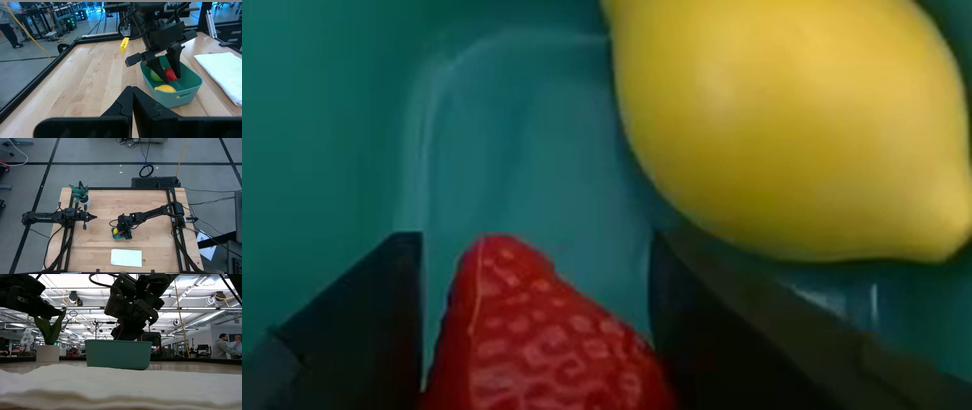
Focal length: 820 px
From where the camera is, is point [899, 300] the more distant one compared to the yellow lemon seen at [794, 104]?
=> Yes.
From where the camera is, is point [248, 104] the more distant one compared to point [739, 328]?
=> Yes.
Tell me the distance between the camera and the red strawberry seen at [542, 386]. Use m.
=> About 0.089m.
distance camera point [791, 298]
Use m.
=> About 0.088m.
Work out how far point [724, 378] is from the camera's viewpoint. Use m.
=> About 0.086m.
